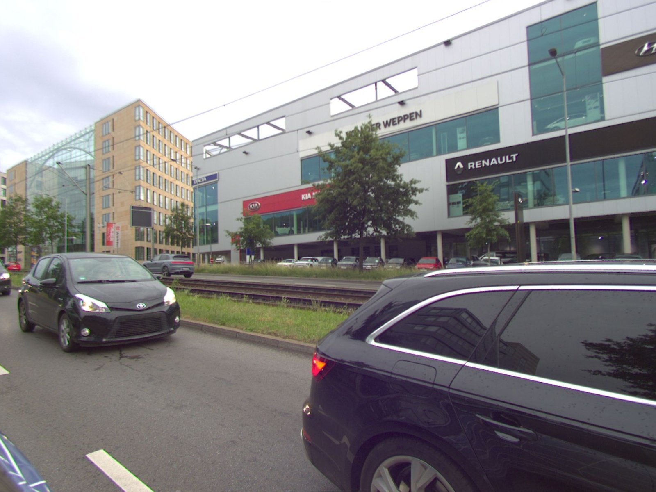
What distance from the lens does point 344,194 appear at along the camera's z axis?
92.2 ft

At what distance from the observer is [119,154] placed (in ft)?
245

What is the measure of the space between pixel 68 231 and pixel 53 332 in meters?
71.9

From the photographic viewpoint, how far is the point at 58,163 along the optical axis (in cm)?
2532

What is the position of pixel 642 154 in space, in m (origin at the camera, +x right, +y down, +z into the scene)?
(21.31, -6.04, 27.65)

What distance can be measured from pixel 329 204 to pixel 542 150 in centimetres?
1721

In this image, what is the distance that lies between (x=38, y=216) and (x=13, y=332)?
2775 inches

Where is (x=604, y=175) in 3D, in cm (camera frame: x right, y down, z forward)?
(1970, -488, 2912)

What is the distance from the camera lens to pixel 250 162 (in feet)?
175

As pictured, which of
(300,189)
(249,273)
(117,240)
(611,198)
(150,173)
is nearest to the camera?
(611,198)

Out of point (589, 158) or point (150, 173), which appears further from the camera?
point (150, 173)

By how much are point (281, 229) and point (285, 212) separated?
1585 centimetres

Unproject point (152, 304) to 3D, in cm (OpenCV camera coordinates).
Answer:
(-289, 93, 674)

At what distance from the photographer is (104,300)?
6.17 meters

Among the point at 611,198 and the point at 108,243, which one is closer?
the point at 611,198

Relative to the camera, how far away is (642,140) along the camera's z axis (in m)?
27.6

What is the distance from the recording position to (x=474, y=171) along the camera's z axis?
34719mm

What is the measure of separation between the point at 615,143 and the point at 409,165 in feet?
52.7

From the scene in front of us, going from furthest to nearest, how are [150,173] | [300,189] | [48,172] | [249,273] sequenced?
[150,173], [300,189], [249,273], [48,172]

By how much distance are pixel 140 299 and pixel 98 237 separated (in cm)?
8363

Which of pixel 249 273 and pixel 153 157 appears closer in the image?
pixel 249 273

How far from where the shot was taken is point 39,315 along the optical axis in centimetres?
706

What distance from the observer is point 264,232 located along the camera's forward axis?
3779 centimetres
